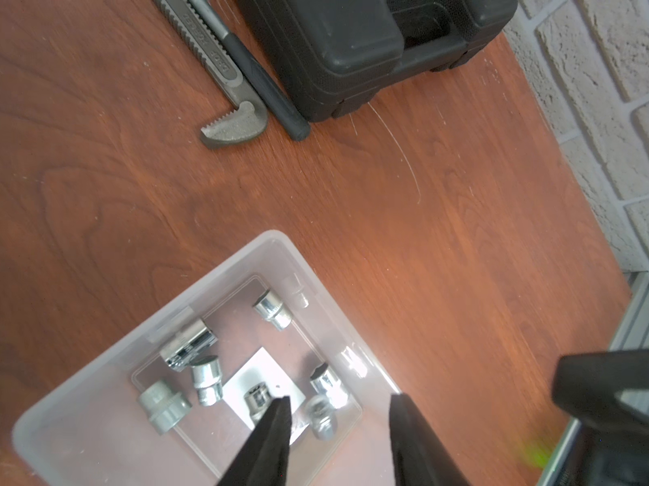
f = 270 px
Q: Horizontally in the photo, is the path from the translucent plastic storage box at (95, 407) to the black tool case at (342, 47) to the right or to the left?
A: right
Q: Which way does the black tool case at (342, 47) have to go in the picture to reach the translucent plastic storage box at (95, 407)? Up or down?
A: down
